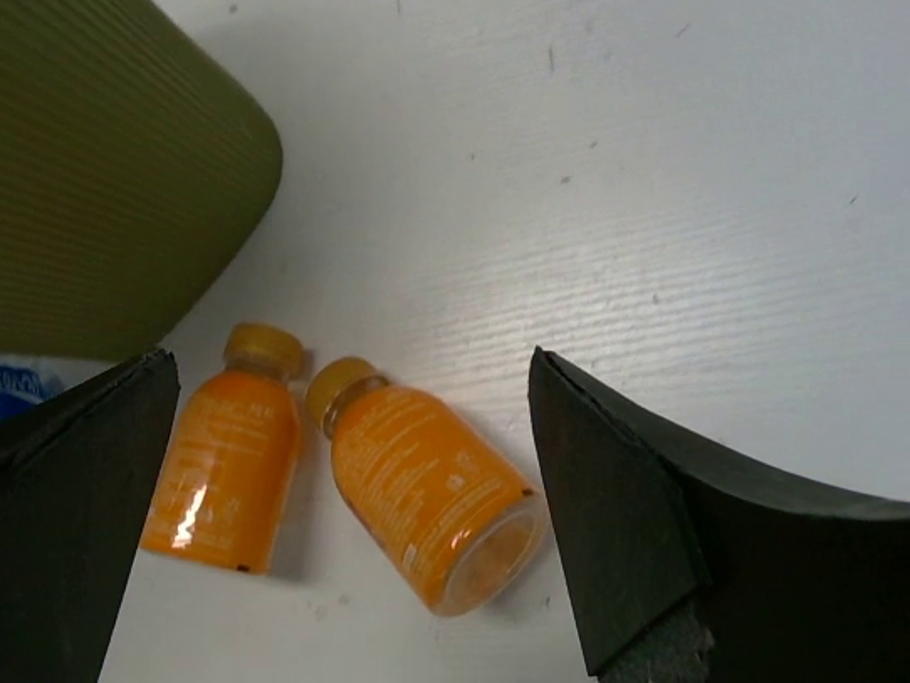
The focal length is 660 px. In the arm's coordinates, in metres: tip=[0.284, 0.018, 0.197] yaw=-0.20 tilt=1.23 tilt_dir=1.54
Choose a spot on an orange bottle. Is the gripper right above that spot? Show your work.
Orange bottle: pixel (455, 516)
Where the gripper would land: (524, 432)
Error right in the image ≈ -0.011 m
Error up in the image ≈ -0.036 m
Image right, in the arm's axes = (cos(yaw), sin(yaw)) = (cos(-0.20), sin(-0.20)) = (0.980, -0.199)
Image up, in the arm's axes = (-sin(yaw), cos(yaw)) = (0.199, 0.980)
Move = error right · image right + error up · image up = -0.011 · (0.980, -0.199) + (-0.036) · (0.199, 0.980) = (-0.018, -0.033) m
New position = tip + move = (0.284, 0.018) + (-0.018, -0.033) = (0.266, -0.015) m
Length of the move = √((-0.018)² + (-0.033)²) = 0.038 m
Lined up (within 0.02 m)? 0.038 ≥ 0.02, so no
